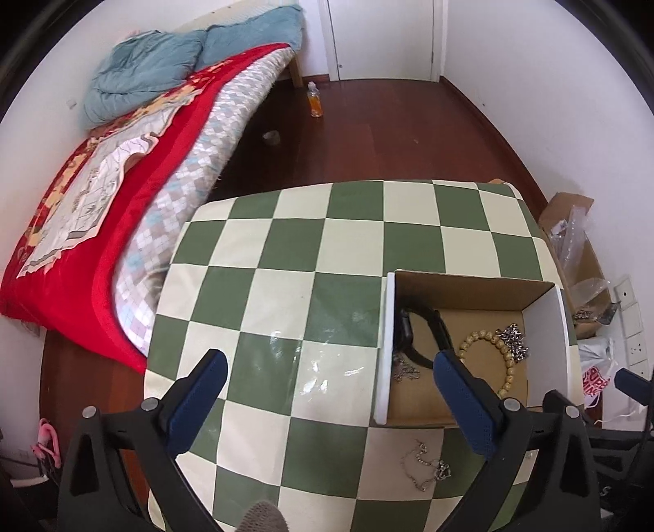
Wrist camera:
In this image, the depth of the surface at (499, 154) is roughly 99 centimetres.
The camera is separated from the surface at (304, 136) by 117 centimetres.
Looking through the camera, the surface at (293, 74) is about 147 centimetres away.
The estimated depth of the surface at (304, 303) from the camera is 27 centimetres.
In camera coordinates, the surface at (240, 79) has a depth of 67 centimetres.
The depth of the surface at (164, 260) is 35 centimetres.
